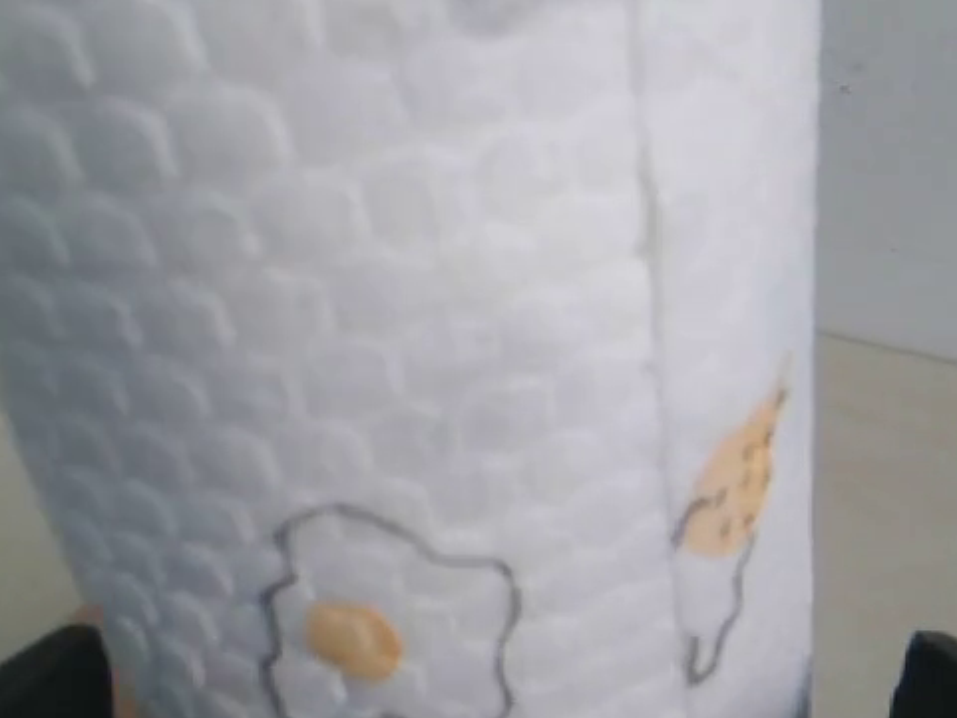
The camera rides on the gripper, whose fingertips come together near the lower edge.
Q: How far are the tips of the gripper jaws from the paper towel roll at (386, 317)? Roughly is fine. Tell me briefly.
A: About 0.07 metres.
